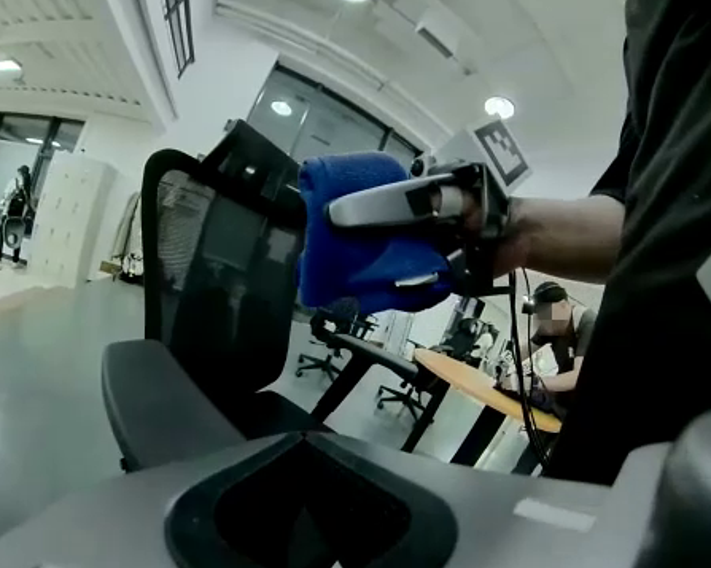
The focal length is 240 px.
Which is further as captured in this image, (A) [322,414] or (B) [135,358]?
(A) [322,414]

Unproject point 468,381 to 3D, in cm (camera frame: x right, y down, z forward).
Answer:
(62.5, 49.9, 121.8)

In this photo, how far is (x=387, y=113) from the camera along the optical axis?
438.0 cm

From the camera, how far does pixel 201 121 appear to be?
2882 millimetres

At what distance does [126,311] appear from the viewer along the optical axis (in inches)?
70.55

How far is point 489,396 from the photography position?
103.9 cm

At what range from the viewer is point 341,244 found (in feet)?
0.629

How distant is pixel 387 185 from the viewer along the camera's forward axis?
0.601ft

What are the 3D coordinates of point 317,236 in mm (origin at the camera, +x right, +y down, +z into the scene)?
(-30, -39, 191)

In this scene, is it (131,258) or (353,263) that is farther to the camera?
(131,258)

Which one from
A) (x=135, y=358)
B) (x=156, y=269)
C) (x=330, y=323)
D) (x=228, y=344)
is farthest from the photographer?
(x=330, y=323)

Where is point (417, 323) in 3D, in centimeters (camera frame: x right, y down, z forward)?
(139.9, 86.3, 539.7)

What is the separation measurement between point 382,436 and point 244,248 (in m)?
1.894

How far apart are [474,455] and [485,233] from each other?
1.462m

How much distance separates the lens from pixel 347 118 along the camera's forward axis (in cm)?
439.7

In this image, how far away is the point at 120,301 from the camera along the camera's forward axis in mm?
1930

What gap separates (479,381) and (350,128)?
484.2cm

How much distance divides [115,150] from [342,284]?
4.471 meters

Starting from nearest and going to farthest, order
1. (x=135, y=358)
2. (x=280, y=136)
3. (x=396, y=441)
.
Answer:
(x=135, y=358), (x=396, y=441), (x=280, y=136)

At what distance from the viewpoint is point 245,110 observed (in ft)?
10.443

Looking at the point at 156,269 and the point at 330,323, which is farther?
the point at 330,323

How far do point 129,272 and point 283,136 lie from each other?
11.105ft

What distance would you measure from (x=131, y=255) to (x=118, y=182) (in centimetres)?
119.1
